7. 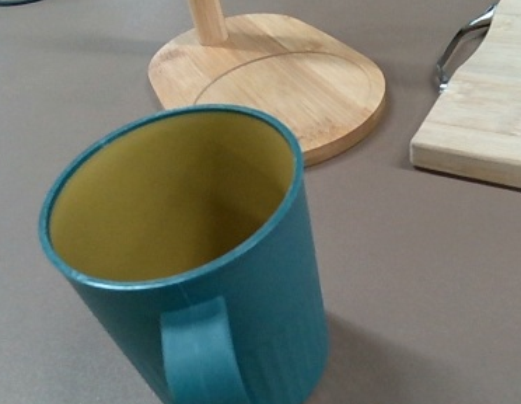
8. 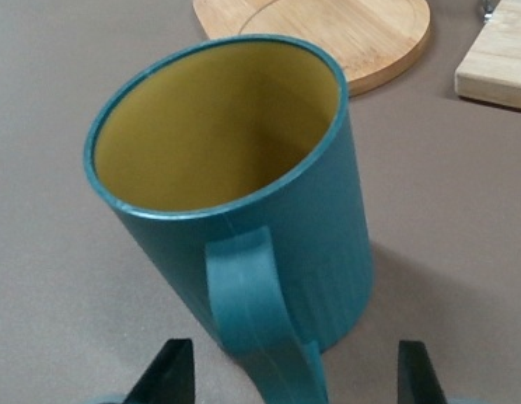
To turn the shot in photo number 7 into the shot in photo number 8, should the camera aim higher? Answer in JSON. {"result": "no"}
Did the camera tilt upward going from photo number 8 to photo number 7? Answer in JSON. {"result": "yes"}
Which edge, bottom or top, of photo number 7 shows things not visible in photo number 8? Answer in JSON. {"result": "top"}
